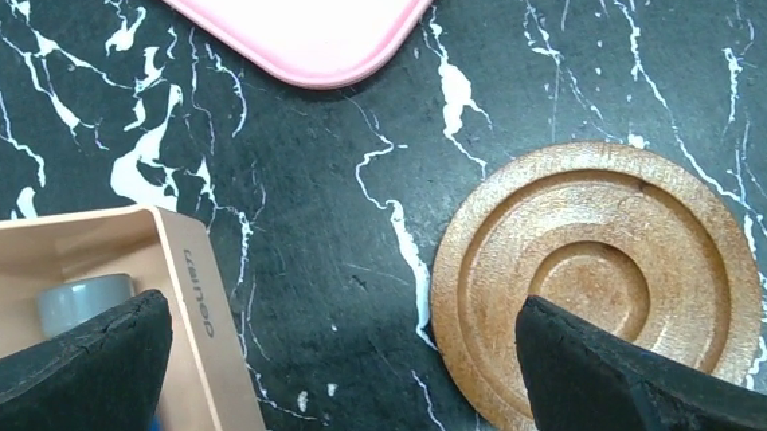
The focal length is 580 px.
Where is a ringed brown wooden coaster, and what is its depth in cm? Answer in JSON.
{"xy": [593, 228], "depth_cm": 20.1}
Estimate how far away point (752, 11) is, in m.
0.209
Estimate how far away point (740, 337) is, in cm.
19.0
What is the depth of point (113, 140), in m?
0.233
